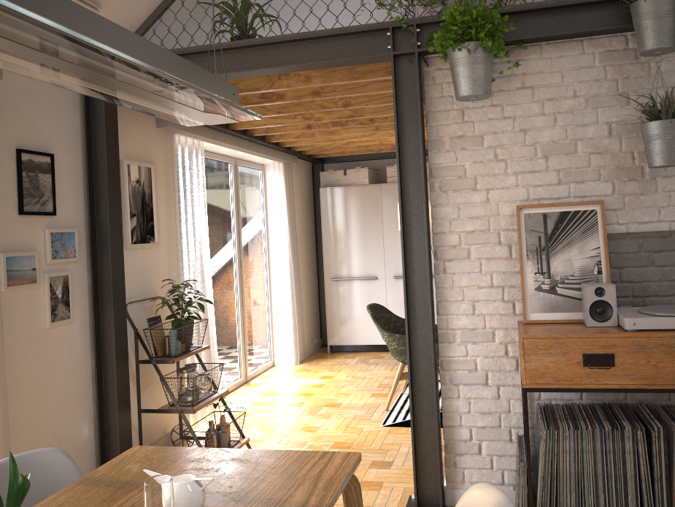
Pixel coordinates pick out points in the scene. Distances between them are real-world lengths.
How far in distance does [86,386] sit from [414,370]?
1.88m

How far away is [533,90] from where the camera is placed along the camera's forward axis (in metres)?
3.20

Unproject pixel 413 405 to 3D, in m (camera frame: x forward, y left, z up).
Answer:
(3.38, -0.39, -0.78)

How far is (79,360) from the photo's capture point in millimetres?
3710

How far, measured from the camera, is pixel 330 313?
7.85 metres

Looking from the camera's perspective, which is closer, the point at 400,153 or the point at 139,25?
the point at 400,153

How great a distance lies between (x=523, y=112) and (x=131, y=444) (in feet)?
9.51

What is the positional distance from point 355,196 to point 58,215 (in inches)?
178

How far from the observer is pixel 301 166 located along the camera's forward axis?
7877 millimetres

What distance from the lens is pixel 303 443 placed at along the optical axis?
4.57 meters

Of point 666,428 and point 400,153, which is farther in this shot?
point 400,153

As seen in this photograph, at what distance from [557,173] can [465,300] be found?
79 cm

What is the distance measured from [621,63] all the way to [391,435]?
2.88 meters

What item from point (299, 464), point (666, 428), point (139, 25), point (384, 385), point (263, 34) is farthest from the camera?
point (384, 385)

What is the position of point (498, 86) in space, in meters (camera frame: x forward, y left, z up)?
(3.24, -0.82, 0.85)

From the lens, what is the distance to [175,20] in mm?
3653

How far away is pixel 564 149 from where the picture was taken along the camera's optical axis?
3.18 metres

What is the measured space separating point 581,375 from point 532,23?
1.71 m

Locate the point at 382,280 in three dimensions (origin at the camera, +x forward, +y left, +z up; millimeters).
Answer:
(7670, -528, -322)

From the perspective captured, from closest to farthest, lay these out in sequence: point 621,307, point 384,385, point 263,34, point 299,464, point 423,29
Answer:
point 299,464
point 621,307
point 423,29
point 263,34
point 384,385

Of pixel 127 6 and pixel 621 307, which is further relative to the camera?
pixel 127 6

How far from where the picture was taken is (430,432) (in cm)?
337

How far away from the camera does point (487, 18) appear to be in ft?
9.79
